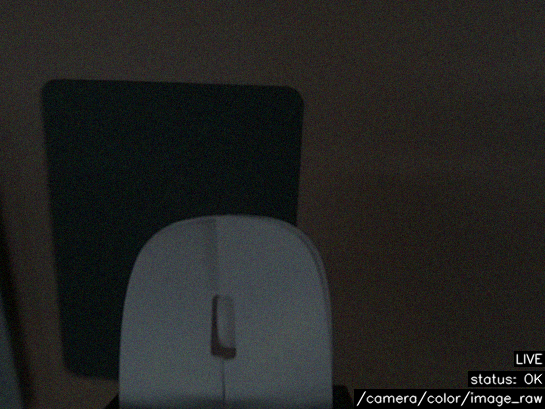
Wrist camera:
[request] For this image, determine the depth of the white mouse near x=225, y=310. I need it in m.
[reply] 0.134 m.
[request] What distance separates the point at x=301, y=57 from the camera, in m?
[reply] 0.291 m.
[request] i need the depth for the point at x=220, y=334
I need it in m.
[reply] 0.133 m.
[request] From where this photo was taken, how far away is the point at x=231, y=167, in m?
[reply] 0.307 m.
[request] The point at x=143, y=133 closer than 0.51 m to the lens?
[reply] Yes.
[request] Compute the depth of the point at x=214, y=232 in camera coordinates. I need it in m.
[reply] 0.137 m.
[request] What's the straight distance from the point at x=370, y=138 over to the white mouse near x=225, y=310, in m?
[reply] 0.190 m.
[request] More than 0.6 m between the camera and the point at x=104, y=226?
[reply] No.
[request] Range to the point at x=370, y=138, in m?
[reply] 0.297 m.
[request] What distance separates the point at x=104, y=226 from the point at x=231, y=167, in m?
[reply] 0.095 m.
